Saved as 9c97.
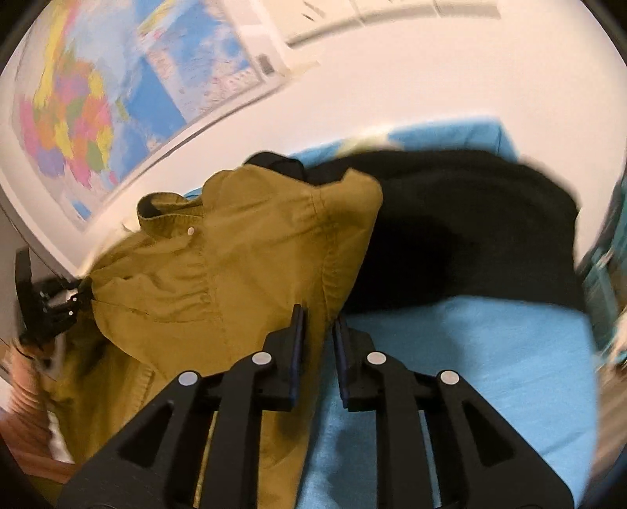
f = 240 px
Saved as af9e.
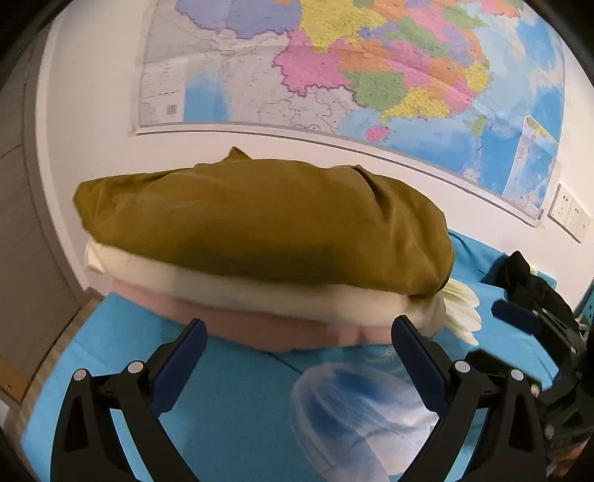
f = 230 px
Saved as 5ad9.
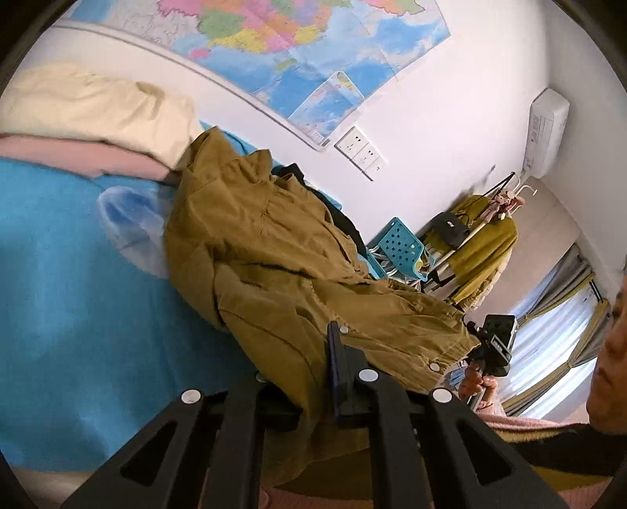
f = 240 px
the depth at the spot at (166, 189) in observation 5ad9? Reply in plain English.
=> I'd estimate 27.2 cm.
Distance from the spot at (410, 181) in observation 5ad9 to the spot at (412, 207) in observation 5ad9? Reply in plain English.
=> It's about 20.5 cm.
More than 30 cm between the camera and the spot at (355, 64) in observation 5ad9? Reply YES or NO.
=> YES.
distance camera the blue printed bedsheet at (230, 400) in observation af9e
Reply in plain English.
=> It's roughly 15.6 cm from the lens.
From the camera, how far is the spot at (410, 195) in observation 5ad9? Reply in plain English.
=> I'd estimate 99.3 cm.
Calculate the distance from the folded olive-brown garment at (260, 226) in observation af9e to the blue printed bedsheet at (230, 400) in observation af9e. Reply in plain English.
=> Roughly 14.9 cm.
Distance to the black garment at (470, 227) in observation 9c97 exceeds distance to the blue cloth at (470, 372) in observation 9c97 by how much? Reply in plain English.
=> Approximately 2.7 cm.
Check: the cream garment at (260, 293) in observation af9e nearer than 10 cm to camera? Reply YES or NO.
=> NO.
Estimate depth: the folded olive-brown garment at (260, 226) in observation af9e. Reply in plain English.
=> The camera is 18.5 cm from the folded olive-brown garment at (260, 226) in observation af9e.
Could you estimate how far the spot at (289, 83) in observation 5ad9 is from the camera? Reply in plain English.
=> Maybe 42.7 cm.
